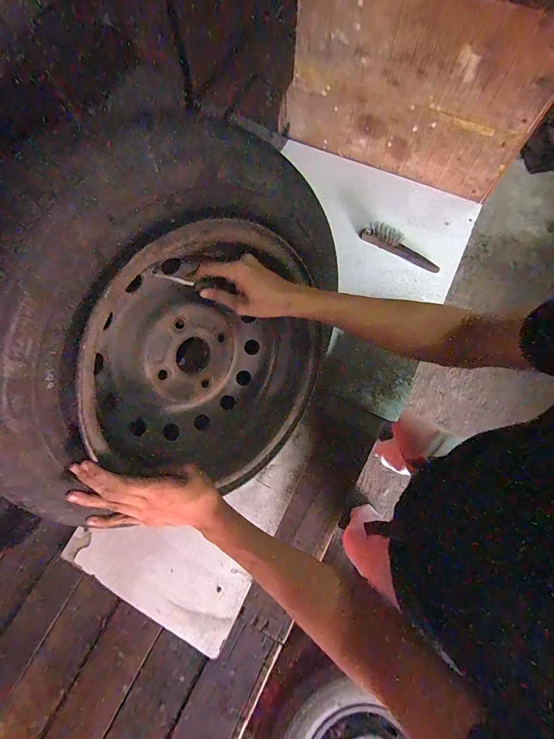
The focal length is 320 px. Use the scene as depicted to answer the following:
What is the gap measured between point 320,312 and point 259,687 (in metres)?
0.68

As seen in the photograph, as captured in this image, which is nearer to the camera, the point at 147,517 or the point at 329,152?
the point at 147,517

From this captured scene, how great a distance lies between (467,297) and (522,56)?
1.04 metres

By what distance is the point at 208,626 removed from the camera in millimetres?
588

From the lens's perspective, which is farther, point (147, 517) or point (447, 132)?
point (447, 132)

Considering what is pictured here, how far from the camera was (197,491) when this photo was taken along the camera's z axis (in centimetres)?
39.4

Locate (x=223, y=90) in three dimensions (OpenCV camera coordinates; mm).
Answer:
(-138, -723, 843)

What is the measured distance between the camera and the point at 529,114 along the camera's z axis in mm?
652

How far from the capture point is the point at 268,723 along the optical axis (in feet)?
2.78

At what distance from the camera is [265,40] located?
0.75m

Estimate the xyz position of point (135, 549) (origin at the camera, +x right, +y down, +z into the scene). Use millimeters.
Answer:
(-277, 352, 634)

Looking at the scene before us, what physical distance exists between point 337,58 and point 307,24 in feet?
0.28

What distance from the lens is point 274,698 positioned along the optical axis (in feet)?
2.85

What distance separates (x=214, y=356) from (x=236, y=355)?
0.258 ft

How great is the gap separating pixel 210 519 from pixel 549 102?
0.95 metres

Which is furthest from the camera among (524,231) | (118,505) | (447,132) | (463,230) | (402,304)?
(524,231)

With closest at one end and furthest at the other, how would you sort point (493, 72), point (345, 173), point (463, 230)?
point (493, 72) < point (463, 230) < point (345, 173)

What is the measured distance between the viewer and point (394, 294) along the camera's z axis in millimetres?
786

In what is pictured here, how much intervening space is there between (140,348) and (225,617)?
20.16 inches

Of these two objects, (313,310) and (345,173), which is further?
(345,173)

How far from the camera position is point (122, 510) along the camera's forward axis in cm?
36.7

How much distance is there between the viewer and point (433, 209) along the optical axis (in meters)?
0.84

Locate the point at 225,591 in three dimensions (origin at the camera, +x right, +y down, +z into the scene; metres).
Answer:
(-0.097, 0.417, 0.610)
